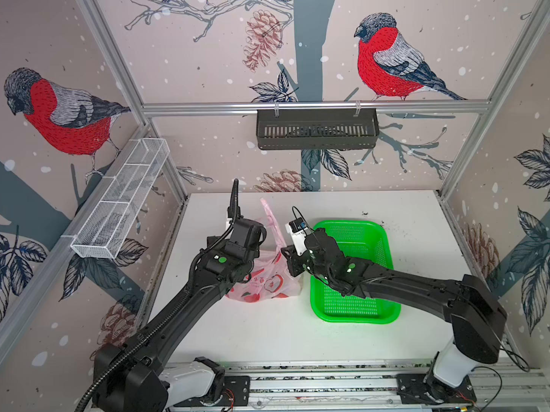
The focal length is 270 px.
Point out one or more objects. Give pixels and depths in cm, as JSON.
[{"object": "white wire mesh shelf", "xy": [120, 196], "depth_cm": 81.0}]
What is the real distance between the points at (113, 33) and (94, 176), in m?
0.422
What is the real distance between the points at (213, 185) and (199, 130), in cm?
27.7
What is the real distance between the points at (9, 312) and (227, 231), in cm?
43.3
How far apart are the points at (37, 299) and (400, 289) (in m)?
0.722
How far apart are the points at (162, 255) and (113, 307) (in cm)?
30.2
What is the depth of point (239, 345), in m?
0.834
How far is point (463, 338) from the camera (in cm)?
46.4
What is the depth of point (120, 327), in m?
0.854
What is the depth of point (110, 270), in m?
0.826
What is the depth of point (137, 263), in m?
0.959
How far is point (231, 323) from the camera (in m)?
0.893
